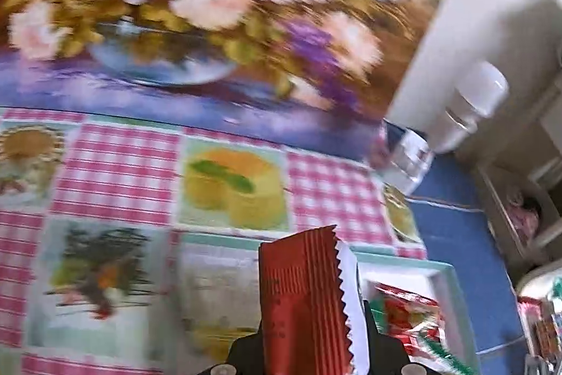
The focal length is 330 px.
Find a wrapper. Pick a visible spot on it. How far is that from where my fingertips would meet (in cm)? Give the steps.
Where the fingertips would meet: pixel (313, 311), depth ~ 13.1 cm
Wrapper: pixel (313, 318), depth ~ 8.1 cm
Forward = object depth - fingertip depth = 8.1 - 13.1 = -5.0 cm
Right of the fingertips ~ 0.0 cm
Down from the fingertips ~ -1.1 cm
Distance = sqrt(forward**2 + right**2 + down**2) = sqrt((-5.0)**2 + 0.0**2 + (-1.1)**2) = 5.1 cm
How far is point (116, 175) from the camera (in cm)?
28.4
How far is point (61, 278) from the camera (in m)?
0.213
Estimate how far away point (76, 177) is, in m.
0.262
